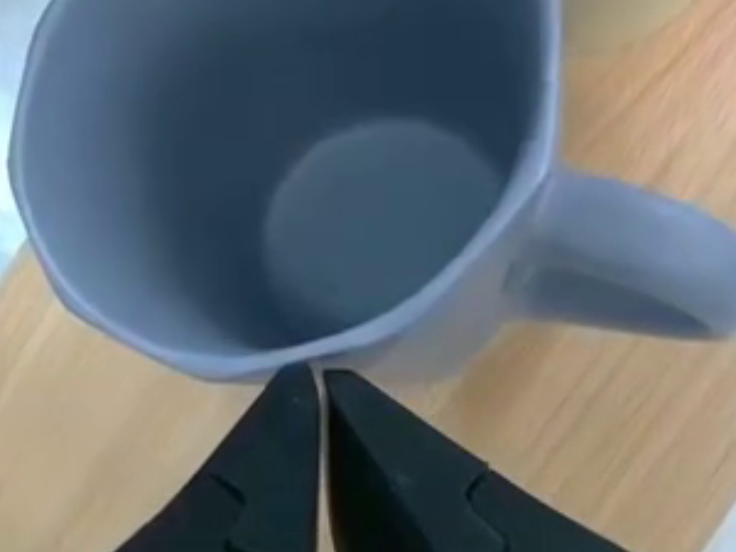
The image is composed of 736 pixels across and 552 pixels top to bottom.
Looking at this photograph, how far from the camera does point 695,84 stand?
0.203 metres

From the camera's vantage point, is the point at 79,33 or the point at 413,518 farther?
the point at 79,33

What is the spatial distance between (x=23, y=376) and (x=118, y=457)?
0.137ft

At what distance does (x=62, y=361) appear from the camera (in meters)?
0.228

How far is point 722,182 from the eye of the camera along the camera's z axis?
19.8cm

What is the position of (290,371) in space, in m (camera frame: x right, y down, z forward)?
(-0.010, 0.012, 0.102)

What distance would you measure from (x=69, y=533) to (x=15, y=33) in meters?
0.335

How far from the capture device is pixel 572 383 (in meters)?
0.194

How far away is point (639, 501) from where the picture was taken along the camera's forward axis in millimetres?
185

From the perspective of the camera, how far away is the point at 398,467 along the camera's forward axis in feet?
0.257

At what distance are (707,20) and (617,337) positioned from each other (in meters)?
0.082

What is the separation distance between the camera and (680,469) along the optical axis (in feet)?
0.605

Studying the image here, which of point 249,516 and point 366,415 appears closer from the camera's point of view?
point 249,516

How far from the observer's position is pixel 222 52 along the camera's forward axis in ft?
0.505

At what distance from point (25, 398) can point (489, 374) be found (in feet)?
0.444

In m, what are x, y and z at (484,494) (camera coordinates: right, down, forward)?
(0.010, 0.019, 0.073)

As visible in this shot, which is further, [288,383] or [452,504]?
[288,383]

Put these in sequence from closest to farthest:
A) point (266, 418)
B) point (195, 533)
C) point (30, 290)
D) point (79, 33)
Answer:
point (195, 533) → point (266, 418) → point (79, 33) → point (30, 290)

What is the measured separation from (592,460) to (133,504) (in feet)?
0.391

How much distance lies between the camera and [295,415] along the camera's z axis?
88 mm

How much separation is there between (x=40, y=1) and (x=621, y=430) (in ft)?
1.325

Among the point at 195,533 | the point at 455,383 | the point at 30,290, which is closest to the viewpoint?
the point at 195,533

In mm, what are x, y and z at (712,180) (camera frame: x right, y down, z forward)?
(80, -22, 198)
